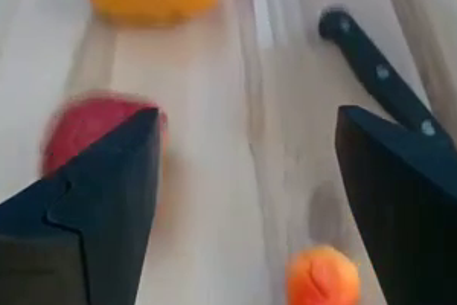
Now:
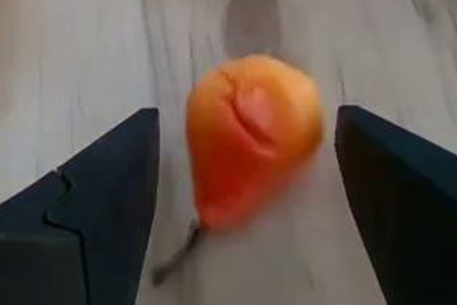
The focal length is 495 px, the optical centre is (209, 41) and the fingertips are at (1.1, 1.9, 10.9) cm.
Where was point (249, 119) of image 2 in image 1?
[319, 284]
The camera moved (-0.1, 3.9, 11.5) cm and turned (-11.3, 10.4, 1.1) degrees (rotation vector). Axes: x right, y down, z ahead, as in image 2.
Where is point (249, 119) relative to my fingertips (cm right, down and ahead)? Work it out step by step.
Same point in image 1: (319, 284)
Lens distortion: small
Without the rotation = (319, 284) rotated by (11.3, -10.4, -1.1) degrees = (226, 167)
Disparity in y = 167 − 119 = 48 px
Pixels from centre = 167 − 41 = 126 px
Depth = (focal length × move down − pixels from centre × move ahead) / disparity = (495 × 3.9 − 126 × 11.5) / 48 = (1930.5 − 1449) / 48 = 481.5 / 48 = 10.0 cm
Right of the camera = (x − centre x) × depth / focal length = (249 − 209) × 10.0 / 495 = 0.8 cm
Down from the camera = (y − centre y) × depth / focal length = (119 − 41) × 10.0 / 495 = 1.6 cm
Offset = (right, down, depth) − fingertips = (0.8, 1.6, 10.0) − (1.1, 1.9, 10.9) = (-0.3, -0.3, -0.9) cm
Between the fingers? yes
